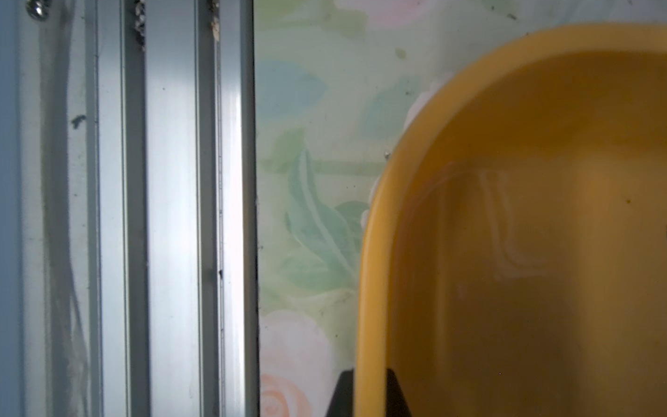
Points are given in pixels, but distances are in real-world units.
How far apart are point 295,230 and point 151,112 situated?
7.7 cm

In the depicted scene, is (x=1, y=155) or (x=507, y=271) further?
(x=1, y=155)

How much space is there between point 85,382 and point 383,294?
0.478ft

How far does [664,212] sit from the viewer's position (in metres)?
0.114

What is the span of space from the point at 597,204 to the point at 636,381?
6.8 centimetres

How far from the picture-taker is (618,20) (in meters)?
0.121

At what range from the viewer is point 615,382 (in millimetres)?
119

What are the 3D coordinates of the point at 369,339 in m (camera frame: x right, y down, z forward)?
(0.008, 0.026, 0.067)

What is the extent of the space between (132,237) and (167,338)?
0.140 feet

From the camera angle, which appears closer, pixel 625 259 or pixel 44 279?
pixel 625 259

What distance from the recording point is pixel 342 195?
0.133m

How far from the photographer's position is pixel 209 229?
141mm

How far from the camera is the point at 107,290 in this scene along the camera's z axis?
0.142 metres

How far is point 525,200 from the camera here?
119 mm

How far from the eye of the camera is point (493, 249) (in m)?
0.121

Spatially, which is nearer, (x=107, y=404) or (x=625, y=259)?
(x=625, y=259)

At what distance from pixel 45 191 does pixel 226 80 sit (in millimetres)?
86

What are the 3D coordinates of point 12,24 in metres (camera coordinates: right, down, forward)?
(-0.130, -0.071, 0.140)

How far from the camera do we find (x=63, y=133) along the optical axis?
140 millimetres

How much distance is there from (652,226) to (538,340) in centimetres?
6.2

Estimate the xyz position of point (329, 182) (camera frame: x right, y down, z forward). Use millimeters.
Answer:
(-1, -10, 133)
